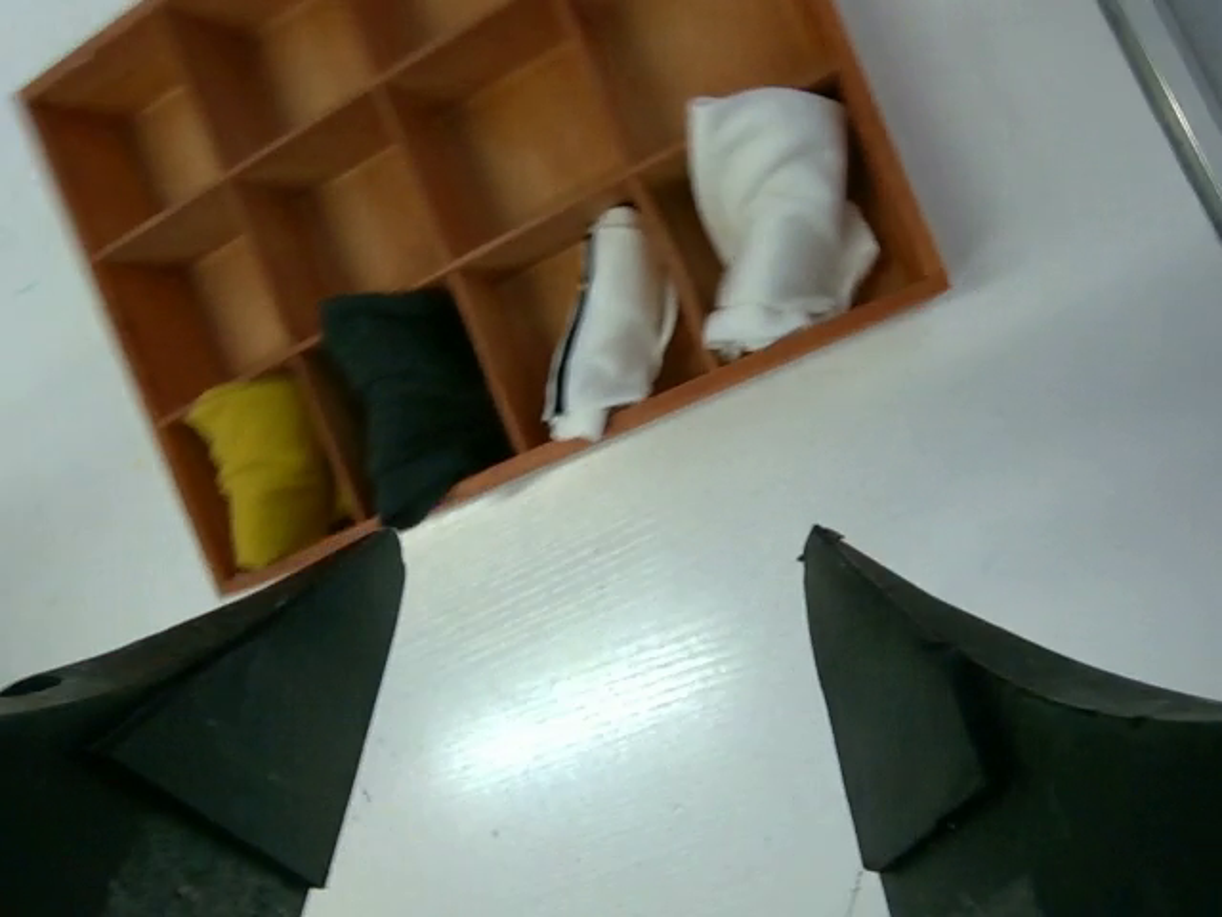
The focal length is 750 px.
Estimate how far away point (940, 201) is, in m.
0.301
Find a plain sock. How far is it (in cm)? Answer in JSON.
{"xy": [774, 220], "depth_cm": 27.6}
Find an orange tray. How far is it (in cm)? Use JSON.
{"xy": [382, 67], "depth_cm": 32.1}
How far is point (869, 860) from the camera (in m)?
0.110
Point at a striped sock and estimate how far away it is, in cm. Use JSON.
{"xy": [611, 325], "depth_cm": 28.9}
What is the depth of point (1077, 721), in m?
0.059
